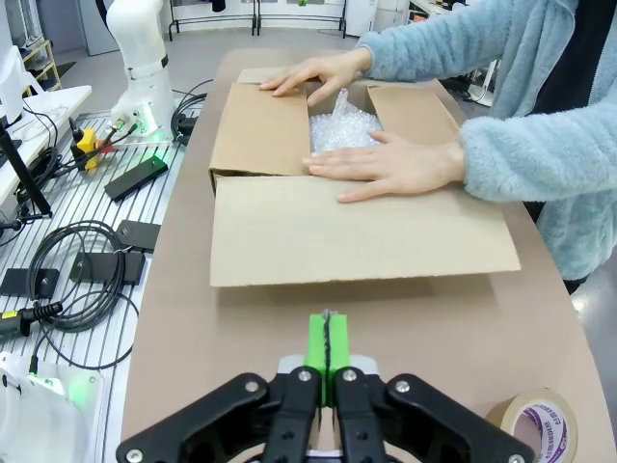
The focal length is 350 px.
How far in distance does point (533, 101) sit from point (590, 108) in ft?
0.63

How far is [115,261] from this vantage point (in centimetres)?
54.9

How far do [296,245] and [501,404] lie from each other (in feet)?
0.93

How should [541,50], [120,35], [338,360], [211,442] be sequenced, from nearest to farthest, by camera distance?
1. [211,442]
2. [338,360]
3. [541,50]
4. [120,35]

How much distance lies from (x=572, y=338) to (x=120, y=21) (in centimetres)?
96.5

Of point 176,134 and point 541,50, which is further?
point 176,134

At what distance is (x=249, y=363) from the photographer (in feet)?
1.12

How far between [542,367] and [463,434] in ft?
1.27

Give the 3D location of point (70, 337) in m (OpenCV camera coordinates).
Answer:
(-0.407, 0.167, 0.471)

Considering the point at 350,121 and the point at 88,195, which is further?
the point at 88,195

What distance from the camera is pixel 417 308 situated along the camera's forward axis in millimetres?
395

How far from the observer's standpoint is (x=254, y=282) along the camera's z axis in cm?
30.0

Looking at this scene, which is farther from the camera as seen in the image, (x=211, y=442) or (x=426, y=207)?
(x=426, y=207)

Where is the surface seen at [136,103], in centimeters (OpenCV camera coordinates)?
(-43.9, -34.5, 75.1)

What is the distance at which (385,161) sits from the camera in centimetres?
37.2

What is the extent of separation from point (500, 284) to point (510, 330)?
0.07 meters

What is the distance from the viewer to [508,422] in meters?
0.26

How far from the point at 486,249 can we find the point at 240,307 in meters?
0.28

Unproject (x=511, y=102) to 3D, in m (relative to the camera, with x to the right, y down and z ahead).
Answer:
(0.379, -0.256, 0.529)

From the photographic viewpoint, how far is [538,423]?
0.29 metres

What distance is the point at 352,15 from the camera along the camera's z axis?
10.881ft

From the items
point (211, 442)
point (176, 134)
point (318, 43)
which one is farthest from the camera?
point (318, 43)

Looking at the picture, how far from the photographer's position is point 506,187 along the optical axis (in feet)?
1.09
